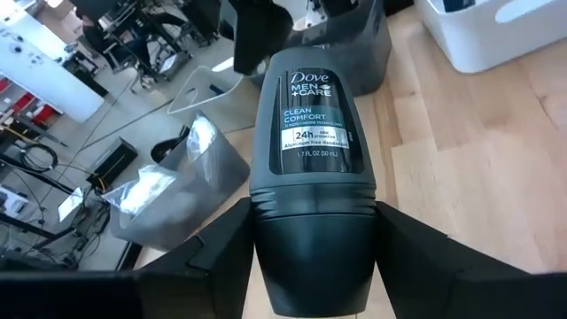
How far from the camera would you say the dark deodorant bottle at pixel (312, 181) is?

0.1m

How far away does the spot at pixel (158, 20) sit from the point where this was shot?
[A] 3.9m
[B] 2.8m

[A] 3.9m

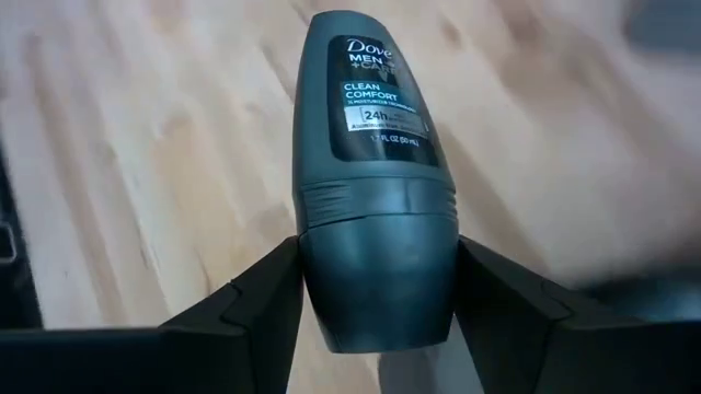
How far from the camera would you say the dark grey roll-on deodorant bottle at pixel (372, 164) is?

0.1m

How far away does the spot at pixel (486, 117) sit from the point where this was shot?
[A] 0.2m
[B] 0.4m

[A] 0.2m

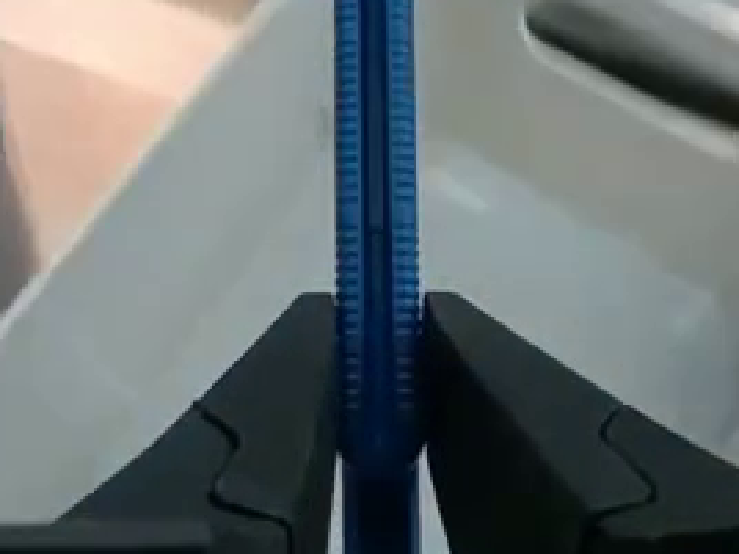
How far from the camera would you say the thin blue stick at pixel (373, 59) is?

0.1m

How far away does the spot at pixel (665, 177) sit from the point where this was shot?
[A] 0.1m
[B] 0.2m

[B] 0.2m

